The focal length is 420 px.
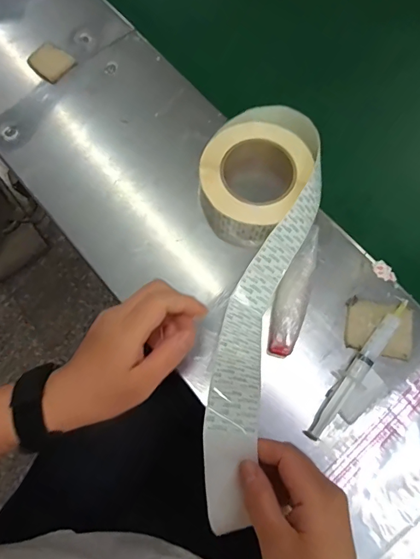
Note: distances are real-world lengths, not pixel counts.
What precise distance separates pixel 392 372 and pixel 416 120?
56.4cm

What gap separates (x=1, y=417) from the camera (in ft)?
1.03

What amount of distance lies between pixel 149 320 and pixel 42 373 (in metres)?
0.10

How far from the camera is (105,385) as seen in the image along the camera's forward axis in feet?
0.95

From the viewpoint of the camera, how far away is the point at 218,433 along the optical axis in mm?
302

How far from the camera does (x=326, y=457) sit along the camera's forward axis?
15.54 inches

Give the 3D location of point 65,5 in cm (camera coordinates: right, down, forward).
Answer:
(-22.7, -43.2, 65.4)

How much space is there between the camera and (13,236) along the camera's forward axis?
1189 mm

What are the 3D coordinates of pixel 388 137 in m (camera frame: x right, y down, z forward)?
(0.343, -0.273, 0.802)

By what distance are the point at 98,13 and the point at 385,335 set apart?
2.196 feet

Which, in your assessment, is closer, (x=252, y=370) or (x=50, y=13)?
(x=252, y=370)

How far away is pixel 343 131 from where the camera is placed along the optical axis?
83.9 cm

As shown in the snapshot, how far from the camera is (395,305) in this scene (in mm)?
429

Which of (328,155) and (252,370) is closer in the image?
(252,370)

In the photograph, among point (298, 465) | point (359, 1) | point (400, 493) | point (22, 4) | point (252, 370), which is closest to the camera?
point (298, 465)

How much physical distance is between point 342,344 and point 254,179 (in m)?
0.23

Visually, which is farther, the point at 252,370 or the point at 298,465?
the point at 252,370

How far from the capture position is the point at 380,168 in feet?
2.67

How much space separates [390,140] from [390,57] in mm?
148

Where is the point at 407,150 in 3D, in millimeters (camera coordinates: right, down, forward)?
(373, -243, 785)

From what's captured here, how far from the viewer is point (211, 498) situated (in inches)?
11.82

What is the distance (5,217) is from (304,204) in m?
0.99

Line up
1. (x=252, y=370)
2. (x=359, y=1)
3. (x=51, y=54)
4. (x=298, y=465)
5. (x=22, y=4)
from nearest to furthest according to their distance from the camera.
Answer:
(x=298, y=465) < (x=252, y=370) < (x=51, y=54) < (x=22, y=4) < (x=359, y=1)
